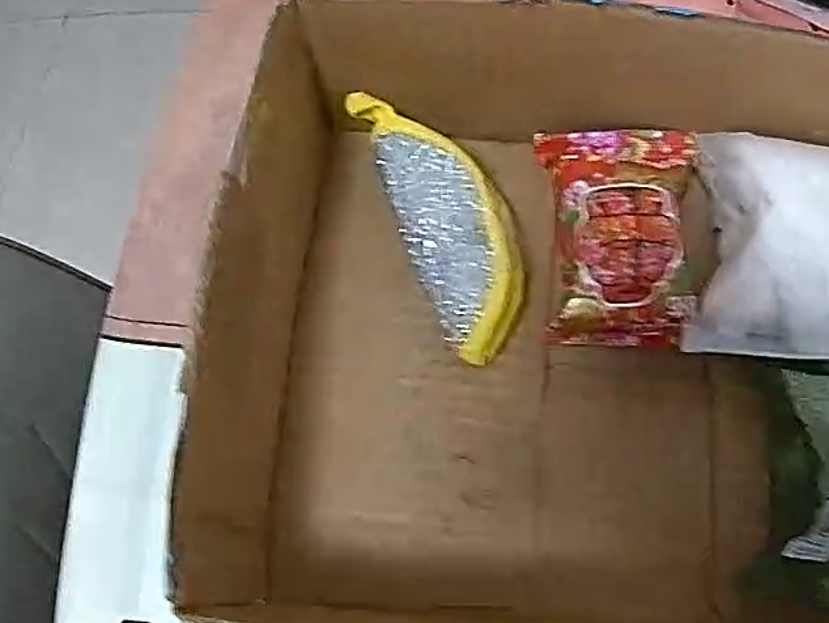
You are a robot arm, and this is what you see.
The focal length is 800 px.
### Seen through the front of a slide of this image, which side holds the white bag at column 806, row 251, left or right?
Right

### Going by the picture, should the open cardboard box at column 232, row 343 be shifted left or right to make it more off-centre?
Left

